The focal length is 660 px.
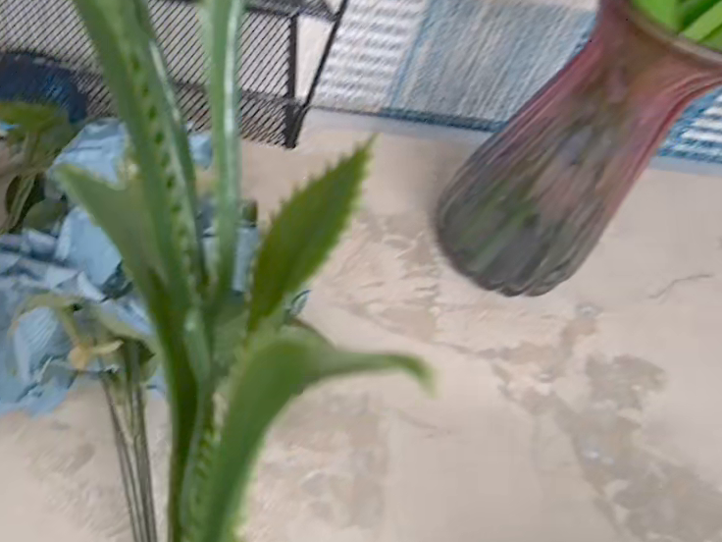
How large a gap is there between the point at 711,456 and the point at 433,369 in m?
0.188

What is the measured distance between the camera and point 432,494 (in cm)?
43.1

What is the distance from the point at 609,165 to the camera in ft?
1.429

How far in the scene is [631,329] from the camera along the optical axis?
1.798ft

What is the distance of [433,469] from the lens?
0.439 metres

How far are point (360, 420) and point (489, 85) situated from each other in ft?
1.017

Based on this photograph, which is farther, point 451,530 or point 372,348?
point 372,348

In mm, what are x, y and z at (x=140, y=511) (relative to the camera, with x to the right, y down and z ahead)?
(-128, 129, 364)

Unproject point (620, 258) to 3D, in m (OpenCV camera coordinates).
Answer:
(0.189, -0.011, 0.581)

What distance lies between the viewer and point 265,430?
84 millimetres

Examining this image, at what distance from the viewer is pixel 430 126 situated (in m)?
0.625

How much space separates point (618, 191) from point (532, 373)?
12.5 cm

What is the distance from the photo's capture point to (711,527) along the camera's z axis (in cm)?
48.3

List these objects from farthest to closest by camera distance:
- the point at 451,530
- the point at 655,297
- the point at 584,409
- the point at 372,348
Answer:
the point at 655,297 → the point at 584,409 → the point at 372,348 → the point at 451,530

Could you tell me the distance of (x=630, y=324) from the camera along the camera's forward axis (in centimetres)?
54.9

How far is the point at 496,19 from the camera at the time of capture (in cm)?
55.3

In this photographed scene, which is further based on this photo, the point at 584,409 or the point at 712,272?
the point at 712,272

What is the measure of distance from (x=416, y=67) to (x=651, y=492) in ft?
1.094

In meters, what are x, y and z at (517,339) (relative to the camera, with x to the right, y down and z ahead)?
(0.101, 0.043, 0.511)

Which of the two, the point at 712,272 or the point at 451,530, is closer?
the point at 451,530

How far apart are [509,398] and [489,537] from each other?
9.0cm

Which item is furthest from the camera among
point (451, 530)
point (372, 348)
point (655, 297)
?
point (655, 297)

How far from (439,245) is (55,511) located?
0.323m
